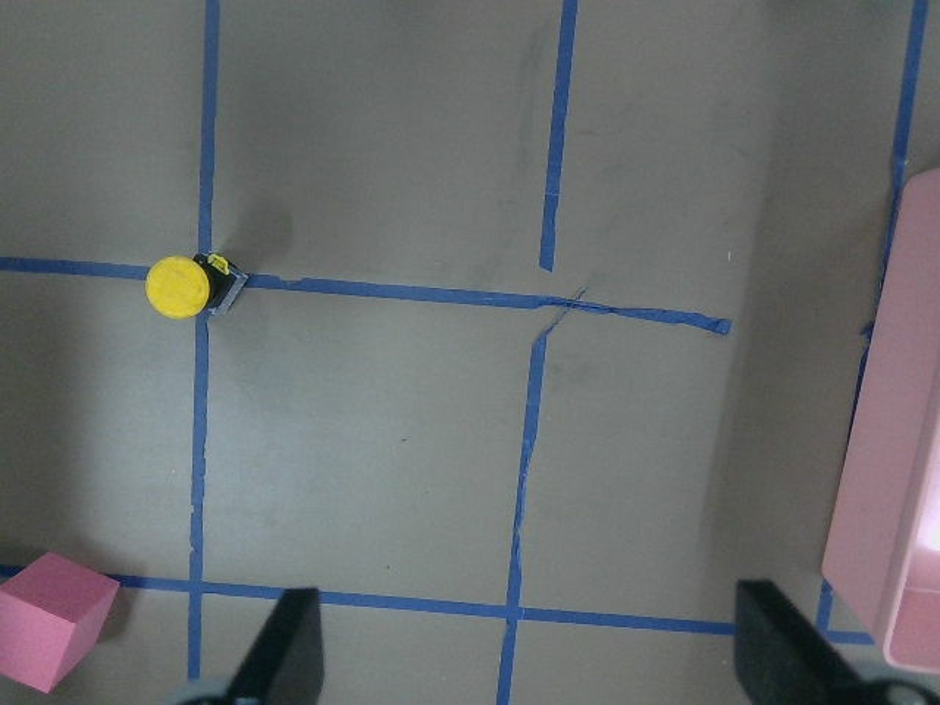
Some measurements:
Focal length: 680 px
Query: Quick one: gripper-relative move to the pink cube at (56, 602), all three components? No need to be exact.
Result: Your fingertips get to the pink cube at (56, 602) if you move the hand 304 millimetres left, 147 millimetres down and 294 millimetres forward.
